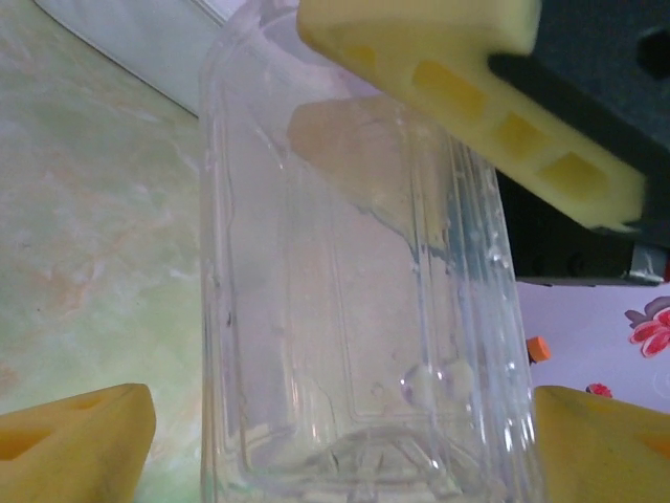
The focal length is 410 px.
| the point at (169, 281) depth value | 10 inches |
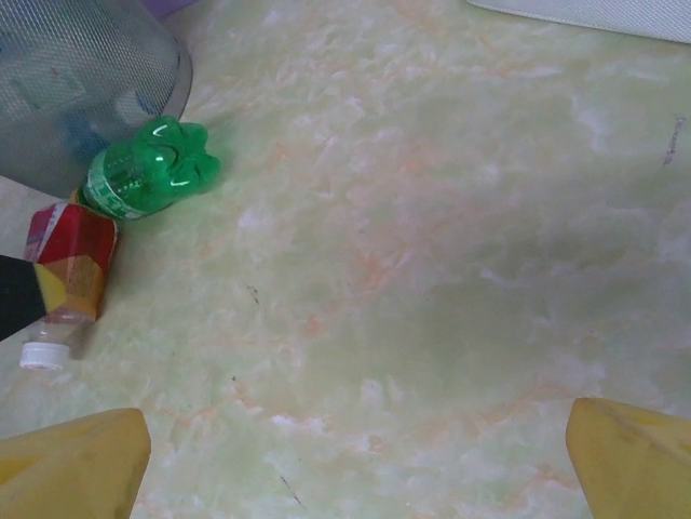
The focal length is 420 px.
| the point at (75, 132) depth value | 14 inches |
